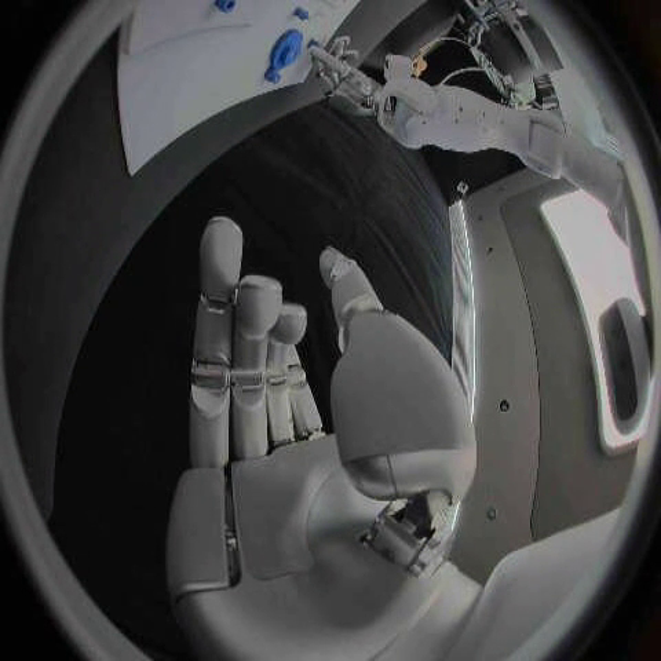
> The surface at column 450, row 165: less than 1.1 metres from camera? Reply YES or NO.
NO
